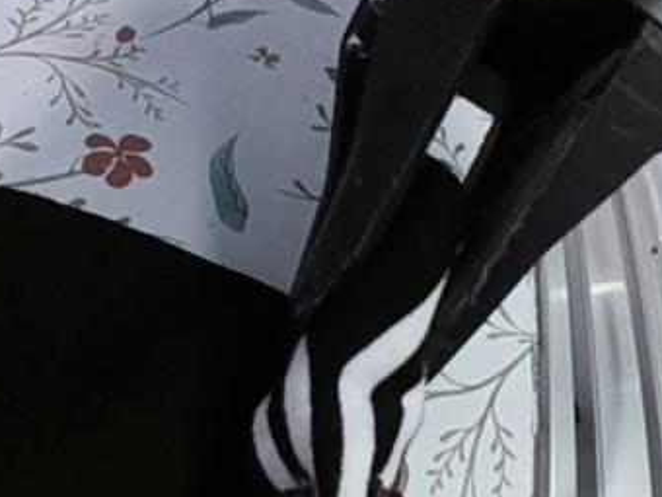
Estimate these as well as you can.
Question: Distance of pixel (78, 464) from camera < 0.2 meters? Reply YES or NO.
Answer: YES.

Question: At what distance from the camera does pixel (127, 69) appear? (Unit: m) Leave out the unit.
Answer: 0.168

Question: Which lies at the greater depth: the black socks near (18, 406) or the metal rail near (659, 462)?
Answer: metal rail

